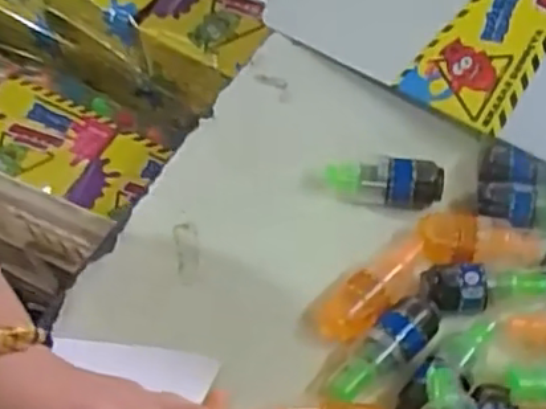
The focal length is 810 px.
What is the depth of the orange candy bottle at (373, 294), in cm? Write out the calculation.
Edges: (315, 335), (422, 241)
Physical size ~ 8.6 cm
Apparent size = sqrt((422 - 315)**2 + (335 - 241)**2) = 142 px
Distance from the camera = focal length * physical size / apparent size = 810 * 8.6 / 142 = 49.1 cm
